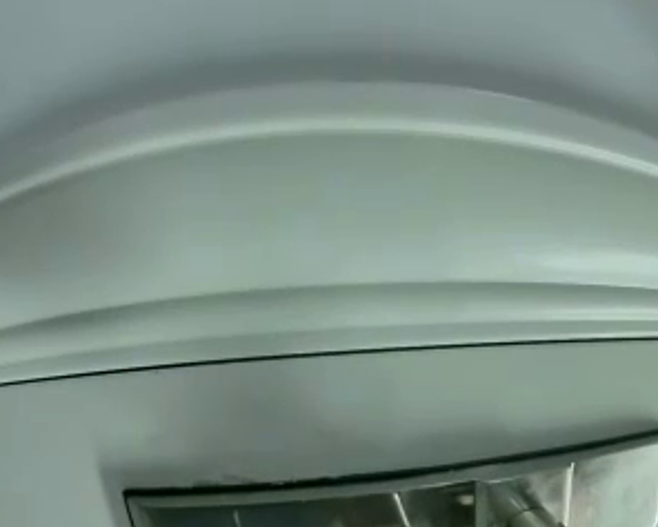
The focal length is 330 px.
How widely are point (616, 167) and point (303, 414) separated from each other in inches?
7.73

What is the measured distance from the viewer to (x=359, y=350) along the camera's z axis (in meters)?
0.150

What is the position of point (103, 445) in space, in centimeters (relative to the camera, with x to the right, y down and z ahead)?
(-12.1, 8.2, 14.6)

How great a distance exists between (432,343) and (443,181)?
7.3cm

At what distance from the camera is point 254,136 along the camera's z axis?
150mm

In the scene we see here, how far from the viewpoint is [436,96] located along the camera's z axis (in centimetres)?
14.5

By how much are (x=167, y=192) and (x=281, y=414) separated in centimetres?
11.1

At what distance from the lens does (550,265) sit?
0.142 m

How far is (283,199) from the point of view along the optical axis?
0.489 feet

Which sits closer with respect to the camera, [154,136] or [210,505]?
[210,505]

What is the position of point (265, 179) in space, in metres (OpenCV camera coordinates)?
(-0.027, -0.036, 0.150)

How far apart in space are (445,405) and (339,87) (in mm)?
151

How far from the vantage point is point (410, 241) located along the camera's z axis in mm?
146

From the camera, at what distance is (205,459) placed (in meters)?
0.141

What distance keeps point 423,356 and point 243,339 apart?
0.083m

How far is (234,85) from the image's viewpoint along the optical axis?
0.155m

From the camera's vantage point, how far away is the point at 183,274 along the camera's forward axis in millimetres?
153

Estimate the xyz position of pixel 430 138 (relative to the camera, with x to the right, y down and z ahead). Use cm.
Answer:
(4.0, -5.5, 14.4)
